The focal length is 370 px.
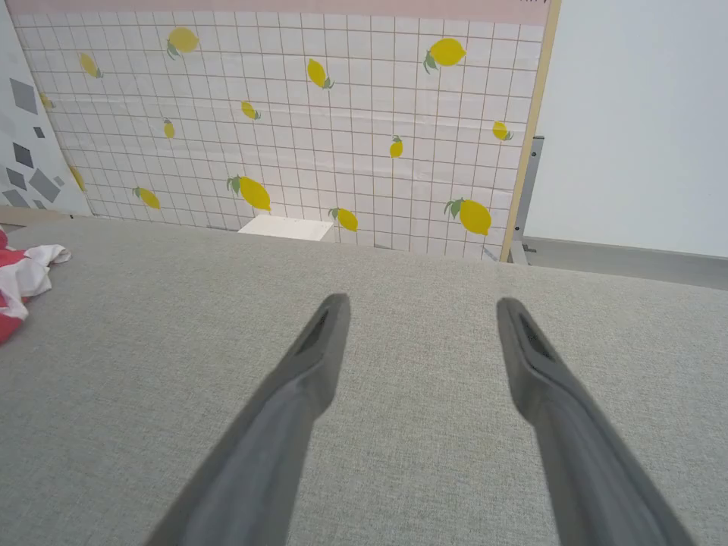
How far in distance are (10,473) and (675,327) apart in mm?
517

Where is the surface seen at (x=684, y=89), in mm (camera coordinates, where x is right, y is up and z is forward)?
(684, 396, 705)

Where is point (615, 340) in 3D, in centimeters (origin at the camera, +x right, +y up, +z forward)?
(22.3, -6.1, 30.7)

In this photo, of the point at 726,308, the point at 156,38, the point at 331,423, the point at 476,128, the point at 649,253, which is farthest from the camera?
the point at 649,253

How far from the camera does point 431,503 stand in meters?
0.209

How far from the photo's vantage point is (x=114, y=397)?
27.4cm

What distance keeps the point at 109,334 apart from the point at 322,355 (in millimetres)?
314

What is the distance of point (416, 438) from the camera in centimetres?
24.1

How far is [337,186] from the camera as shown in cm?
88.3

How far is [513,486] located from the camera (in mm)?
213

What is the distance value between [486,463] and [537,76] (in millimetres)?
684

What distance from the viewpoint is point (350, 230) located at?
935mm

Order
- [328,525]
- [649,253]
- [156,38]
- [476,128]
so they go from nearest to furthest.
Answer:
1. [328,525]
2. [476,128]
3. [156,38]
4. [649,253]

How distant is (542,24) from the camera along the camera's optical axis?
60.5cm

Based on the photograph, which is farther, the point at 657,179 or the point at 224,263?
the point at 657,179

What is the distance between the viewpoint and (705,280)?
2.701 ft

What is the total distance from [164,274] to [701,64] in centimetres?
103.7

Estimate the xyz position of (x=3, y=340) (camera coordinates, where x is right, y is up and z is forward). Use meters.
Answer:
(-0.292, -0.055, 0.325)

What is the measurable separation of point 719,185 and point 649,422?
2.940ft

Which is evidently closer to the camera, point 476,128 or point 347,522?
point 347,522

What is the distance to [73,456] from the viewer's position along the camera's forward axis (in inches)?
9.45

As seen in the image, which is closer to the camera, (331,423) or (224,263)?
(331,423)

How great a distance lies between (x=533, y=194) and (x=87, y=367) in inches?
36.55
